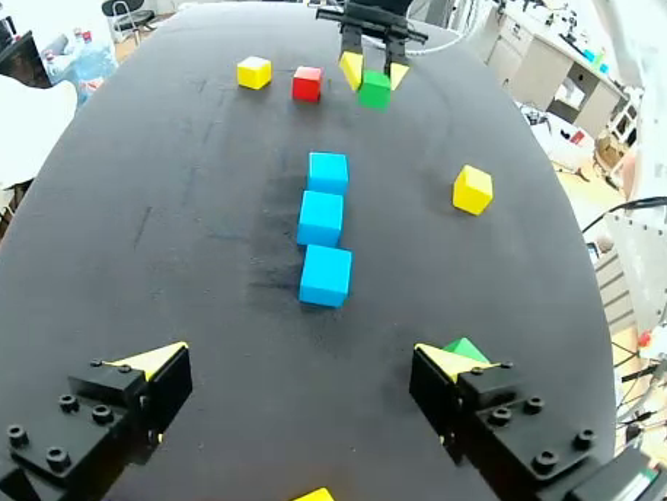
If objects are stored in an array ordered by image column, with index 0 at the left, which gets index 0: the yellow cube at pixel (475, 185) or the small blue cube at pixel (325, 274)?
=> The small blue cube.
If the small blue cube at pixel (325, 274) stays put and the yellow cube at pixel (475, 185) is nudged so they separate, which way is the yellow cube at pixel (475, 185) nudged, left or right, as the camera sees it?
=> Right.
